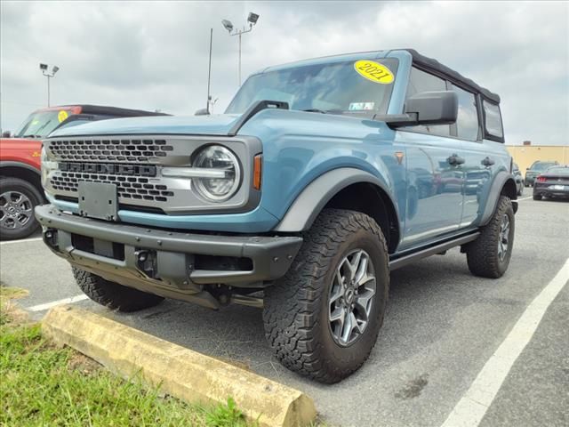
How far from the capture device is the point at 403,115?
288cm

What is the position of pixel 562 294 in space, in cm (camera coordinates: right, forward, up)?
(249, 416, -72)

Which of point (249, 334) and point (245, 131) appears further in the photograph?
point (249, 334)

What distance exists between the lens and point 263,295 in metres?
2.22

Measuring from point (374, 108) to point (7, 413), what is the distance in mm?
2563

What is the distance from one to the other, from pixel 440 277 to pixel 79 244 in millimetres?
3517

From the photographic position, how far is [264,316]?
7.26 feet

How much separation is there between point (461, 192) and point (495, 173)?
3.38 feet

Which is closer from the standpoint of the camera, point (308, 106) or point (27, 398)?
point (27, 398)

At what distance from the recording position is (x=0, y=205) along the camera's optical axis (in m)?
6.14

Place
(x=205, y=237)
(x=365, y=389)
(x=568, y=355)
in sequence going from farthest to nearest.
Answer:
(x=568, y=355) > (x=365, y=389) > (x=205, y=237)

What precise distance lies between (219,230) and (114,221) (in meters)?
0.60

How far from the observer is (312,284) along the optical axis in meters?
2.12

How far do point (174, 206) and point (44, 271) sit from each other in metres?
3.23

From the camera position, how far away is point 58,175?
104 inches

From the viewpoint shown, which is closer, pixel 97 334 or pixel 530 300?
pixel 97 334

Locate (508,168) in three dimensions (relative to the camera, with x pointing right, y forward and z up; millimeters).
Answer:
(2412, 5008, 484)

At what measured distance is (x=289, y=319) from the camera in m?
2.13

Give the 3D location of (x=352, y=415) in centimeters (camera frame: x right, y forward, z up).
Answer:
(31, 210, -92)

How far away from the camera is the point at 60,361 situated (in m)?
2.48

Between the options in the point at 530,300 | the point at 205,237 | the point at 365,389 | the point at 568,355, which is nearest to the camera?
the point at 205,237

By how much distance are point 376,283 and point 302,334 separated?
651mm

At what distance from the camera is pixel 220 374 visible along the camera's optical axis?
79.6 inches
